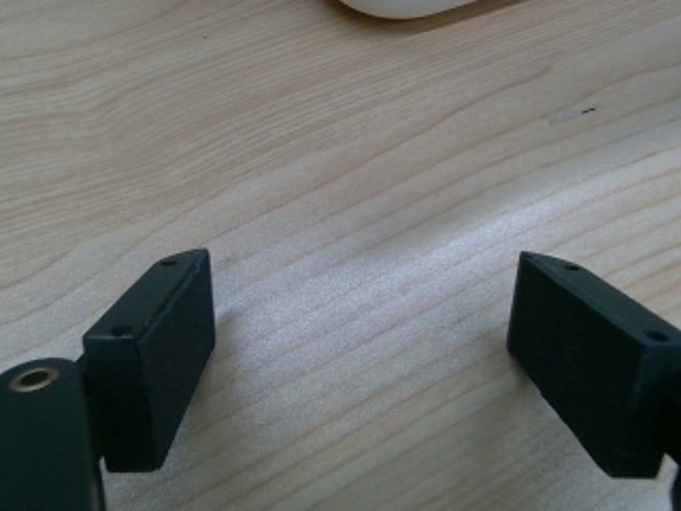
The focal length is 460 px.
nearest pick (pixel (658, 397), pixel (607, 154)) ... Pixel (658, 397).
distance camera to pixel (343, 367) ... 10.2 cm.
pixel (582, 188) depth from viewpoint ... 13.1 cm.
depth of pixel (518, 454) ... 9.6 cm.
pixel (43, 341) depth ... 10.1 cm.
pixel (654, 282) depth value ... 11.7 cm.
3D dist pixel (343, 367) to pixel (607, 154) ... 10.0 cm.
